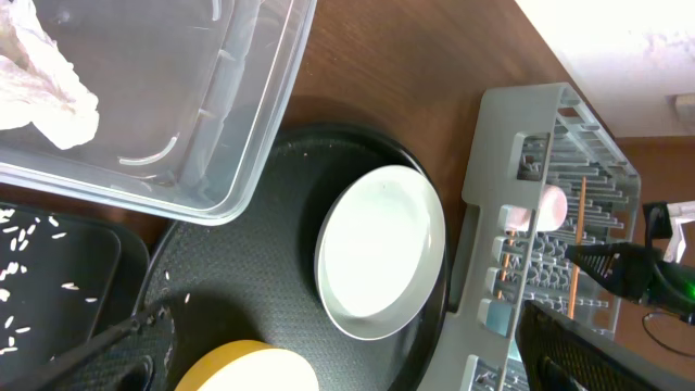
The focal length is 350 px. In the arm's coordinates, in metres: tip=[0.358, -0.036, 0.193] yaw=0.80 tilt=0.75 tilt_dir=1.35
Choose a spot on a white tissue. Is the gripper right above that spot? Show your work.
White tissue: pixel (47, 99)
Where the gripper would land: (172, 222)
Offset right in the image ~ -0.063 m
Offset up in the image ~ 0.071 m
Image right, in the arm's axes = (cos(yaw), sin(yaw)) = (cos(0.80), sin(0.80)) = (0.697, 0.717)
Image up, in the arm's axes = (-sin(yaw), cos(yaw)) = (-0.717, 0.697)
Move = offset right * image right + offset up * image up = -0.063 * (0.697, 0.717) + 0.071 * (-0.717, 0.697) = (-0.095, 0.004) m
New position = tip + move = (0.358, -0.036) + (-0.095, 0.004) = (0.263, -0.032) m
Distance to move = sqrt((-0.095)**2 + 0.004**2) = 0.095 m
Lined up (within 0.02 m)? 0.095 >= 0.02, so no
